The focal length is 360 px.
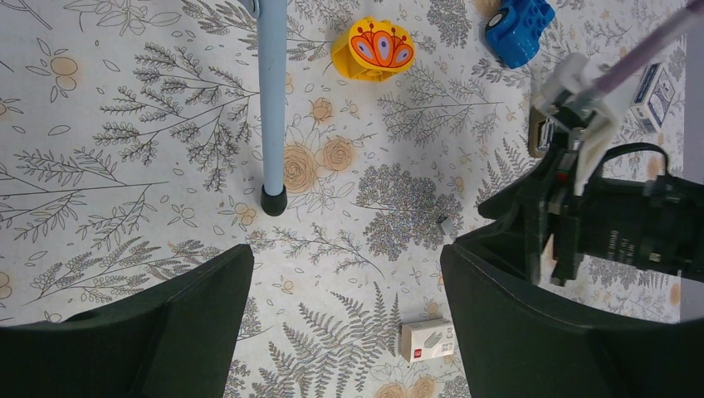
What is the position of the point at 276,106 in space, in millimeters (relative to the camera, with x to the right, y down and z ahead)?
(-41, -51, 189)

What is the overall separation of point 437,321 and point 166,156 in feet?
0.924

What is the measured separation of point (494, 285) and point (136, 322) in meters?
0.085

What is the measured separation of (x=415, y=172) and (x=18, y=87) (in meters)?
0.292

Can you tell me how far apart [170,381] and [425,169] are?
0.302 meters

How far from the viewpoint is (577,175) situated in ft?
0.734

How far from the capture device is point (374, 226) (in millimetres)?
324

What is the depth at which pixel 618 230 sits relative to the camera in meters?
0.226

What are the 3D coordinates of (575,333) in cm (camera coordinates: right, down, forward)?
(3.9, 2.3, 6.1)

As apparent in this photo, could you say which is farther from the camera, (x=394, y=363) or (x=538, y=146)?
(x=538, y=146)

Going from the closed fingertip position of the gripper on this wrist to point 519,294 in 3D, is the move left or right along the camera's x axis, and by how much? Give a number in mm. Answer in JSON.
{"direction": "right", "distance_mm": 44}

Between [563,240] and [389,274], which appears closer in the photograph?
[563,240]

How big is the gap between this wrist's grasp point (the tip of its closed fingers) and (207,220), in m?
0.149

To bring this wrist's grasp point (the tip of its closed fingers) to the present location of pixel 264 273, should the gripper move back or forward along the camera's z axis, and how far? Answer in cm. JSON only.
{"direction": "forward", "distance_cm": 12.8}

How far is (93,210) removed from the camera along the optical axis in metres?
0.224

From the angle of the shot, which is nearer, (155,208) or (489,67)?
(155,208)

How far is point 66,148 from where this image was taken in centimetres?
21.6

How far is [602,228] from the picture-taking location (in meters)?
0.232

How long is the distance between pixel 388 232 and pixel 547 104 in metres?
0.170

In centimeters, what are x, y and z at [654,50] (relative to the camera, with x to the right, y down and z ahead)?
(13.9, -7.0, 16.3)

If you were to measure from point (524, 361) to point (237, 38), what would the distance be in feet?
0.892

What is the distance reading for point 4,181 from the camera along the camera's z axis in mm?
203

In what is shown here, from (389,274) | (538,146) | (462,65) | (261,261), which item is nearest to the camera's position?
(261,261)

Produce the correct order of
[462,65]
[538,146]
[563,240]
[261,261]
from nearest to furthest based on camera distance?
[563,240] → [261,261] → [462,65] → [538,146]

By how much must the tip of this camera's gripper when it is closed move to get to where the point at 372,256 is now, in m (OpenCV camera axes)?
(0.019, 0.030, 0.175)

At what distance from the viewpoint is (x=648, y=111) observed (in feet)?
1.742

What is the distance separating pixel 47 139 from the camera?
0.696 ft
